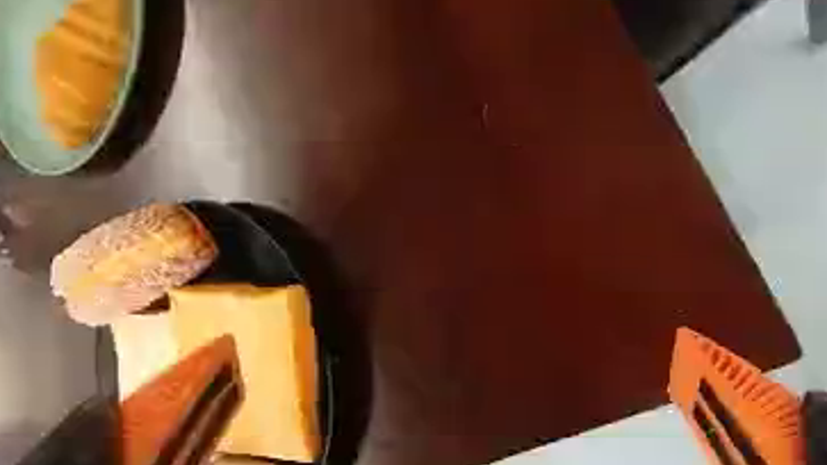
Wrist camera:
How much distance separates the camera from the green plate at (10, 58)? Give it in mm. 524 mm.
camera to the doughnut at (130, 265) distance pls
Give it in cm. 35.8 cm.
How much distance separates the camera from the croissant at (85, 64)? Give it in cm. 42.7 cm.
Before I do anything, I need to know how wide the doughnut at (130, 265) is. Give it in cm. 6.5 cm.
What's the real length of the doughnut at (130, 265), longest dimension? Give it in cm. 11.2 cm.
